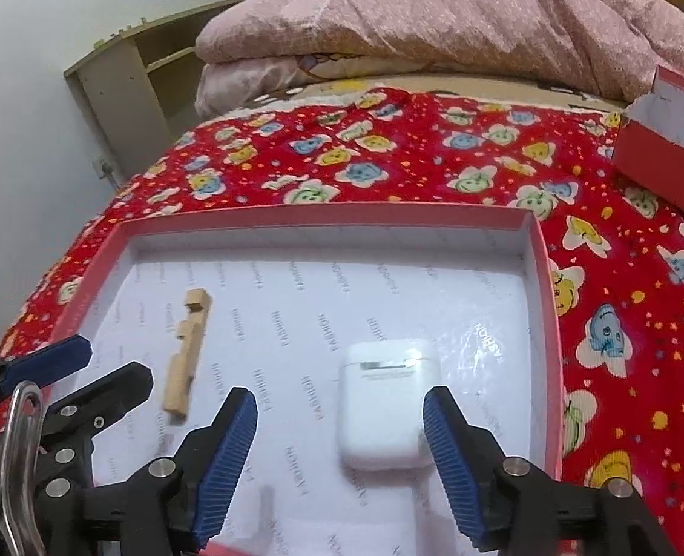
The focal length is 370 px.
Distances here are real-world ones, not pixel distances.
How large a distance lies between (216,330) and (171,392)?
4.6 cm

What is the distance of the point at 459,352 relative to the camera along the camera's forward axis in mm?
165

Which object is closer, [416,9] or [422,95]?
[422,95]

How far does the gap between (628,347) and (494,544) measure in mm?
145

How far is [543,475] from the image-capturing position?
6.8cm

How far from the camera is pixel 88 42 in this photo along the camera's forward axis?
1.023m

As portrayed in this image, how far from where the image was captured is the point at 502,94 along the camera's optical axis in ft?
1.490

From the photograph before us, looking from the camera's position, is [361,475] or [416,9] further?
[416,9]

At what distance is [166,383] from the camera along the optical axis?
189 millimetres

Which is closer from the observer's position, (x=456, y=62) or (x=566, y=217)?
(x=566, y=217)

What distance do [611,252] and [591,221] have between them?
0.034 m

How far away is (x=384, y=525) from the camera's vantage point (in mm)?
126

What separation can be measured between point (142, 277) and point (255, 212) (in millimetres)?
109

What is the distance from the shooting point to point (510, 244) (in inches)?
7.17

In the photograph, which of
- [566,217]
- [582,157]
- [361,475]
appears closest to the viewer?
[361,475]

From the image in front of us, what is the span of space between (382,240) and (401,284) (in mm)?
27

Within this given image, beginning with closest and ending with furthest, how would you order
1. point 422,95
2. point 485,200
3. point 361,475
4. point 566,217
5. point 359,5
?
point 361,475
point 566,217
point 485,200
point 422,95
point 359,5

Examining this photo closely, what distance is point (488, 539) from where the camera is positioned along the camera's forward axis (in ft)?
0.190

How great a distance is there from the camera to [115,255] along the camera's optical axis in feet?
0.806

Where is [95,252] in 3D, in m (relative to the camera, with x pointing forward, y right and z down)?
(0.315, -0.247, -0.029)

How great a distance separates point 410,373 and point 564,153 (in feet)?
0.904

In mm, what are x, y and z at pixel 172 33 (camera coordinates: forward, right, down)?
(1181, -694, -1023)

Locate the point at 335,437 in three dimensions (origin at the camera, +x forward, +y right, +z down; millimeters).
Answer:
(154, -3, 70)
